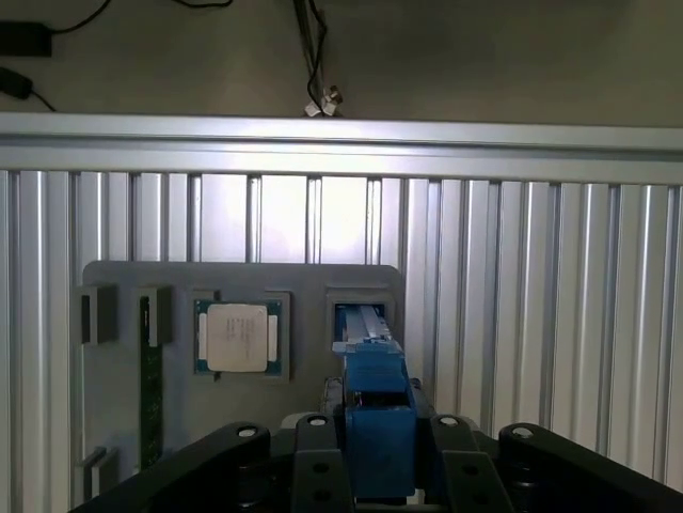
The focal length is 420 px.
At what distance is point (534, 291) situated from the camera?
0.278 m

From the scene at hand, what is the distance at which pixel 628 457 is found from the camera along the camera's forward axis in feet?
0.922

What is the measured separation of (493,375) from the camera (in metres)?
0.279

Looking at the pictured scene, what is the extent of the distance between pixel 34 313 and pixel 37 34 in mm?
1167

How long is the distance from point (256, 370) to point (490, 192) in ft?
0.621

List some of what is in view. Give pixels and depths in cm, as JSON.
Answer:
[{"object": "disk", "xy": [379, 410], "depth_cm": 11.4}, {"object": "ribbed aluminium table", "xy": [534, 322], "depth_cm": 27.9}, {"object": "square silver processor chip", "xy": [237, 337], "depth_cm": 25.7}]

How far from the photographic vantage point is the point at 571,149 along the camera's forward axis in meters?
0.275

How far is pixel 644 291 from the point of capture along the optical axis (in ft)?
0.915

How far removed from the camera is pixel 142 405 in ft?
0.831

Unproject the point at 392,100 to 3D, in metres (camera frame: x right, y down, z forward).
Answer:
(0.133, -0.414, 1.083)

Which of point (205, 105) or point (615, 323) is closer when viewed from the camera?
point (615, 323)

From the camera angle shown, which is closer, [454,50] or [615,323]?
[615,323]

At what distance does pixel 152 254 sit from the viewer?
10.79 inches

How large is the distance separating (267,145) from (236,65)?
37.18 inches

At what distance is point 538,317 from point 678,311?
96 millimetres

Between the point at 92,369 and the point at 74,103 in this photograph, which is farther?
the point at 74,103

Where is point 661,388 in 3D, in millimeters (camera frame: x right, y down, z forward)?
(216, 86, 280)

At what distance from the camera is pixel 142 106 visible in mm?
1088
